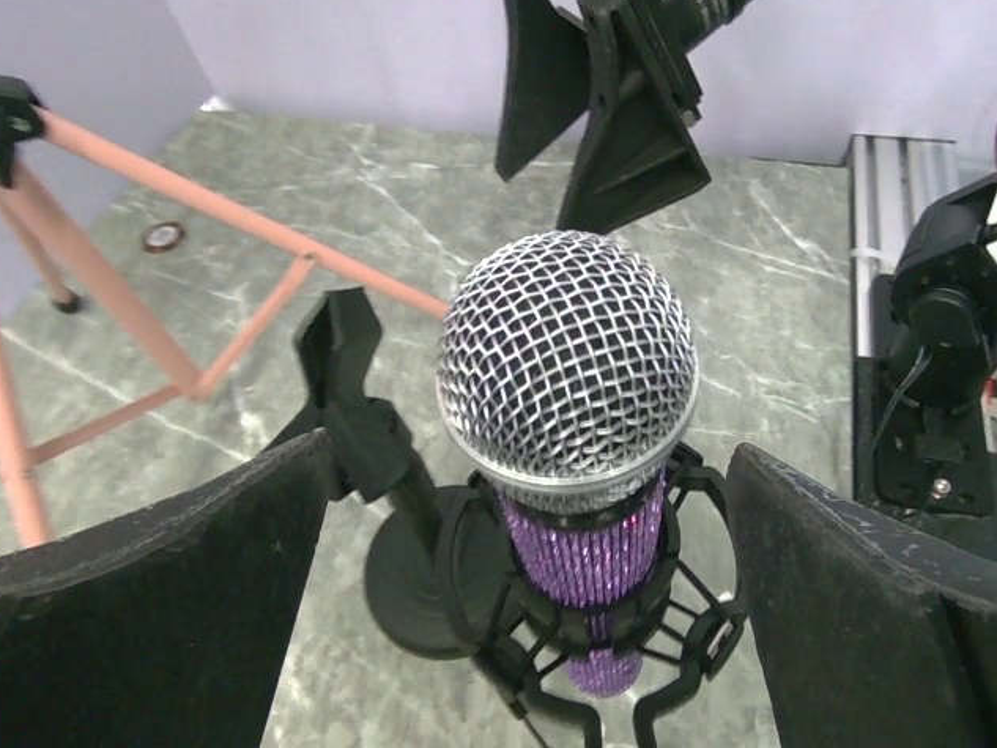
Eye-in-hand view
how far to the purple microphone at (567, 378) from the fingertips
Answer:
Around 3.6 cm.
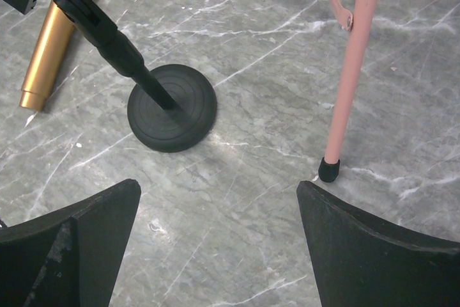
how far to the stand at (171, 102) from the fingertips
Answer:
Around 19.1 cm.
